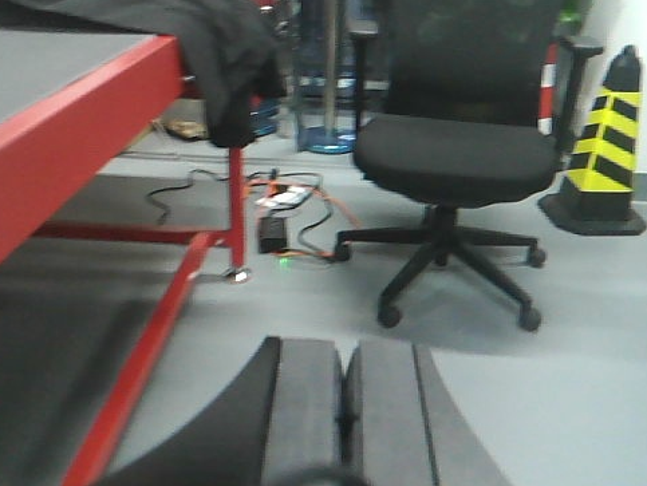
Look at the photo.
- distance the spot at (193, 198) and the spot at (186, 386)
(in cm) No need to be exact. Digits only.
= 110
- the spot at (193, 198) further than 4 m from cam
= No.
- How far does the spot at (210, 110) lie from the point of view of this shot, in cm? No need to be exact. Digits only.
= 124
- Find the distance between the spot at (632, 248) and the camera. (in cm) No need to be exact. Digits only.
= 222
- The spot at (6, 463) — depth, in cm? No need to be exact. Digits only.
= 126
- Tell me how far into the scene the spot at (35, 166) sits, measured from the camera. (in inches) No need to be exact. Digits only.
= 25
